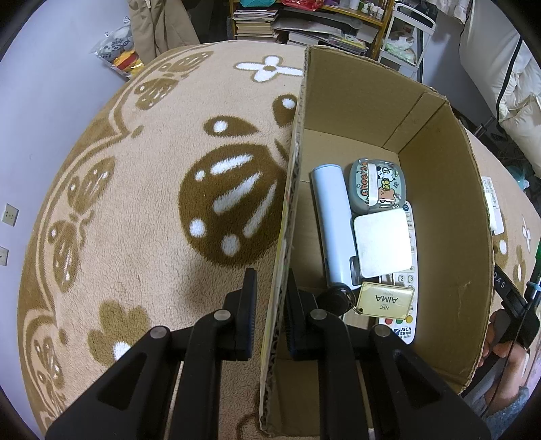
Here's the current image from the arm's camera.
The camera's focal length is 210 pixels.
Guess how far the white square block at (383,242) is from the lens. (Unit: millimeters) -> 145
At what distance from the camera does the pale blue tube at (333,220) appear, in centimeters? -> 16.5
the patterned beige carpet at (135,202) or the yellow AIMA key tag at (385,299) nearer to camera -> yellow AIMA key tag
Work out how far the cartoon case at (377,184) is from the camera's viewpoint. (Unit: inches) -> 6.6
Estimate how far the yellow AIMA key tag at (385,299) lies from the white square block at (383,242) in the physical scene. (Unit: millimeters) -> 45
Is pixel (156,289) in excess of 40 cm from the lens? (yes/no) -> no
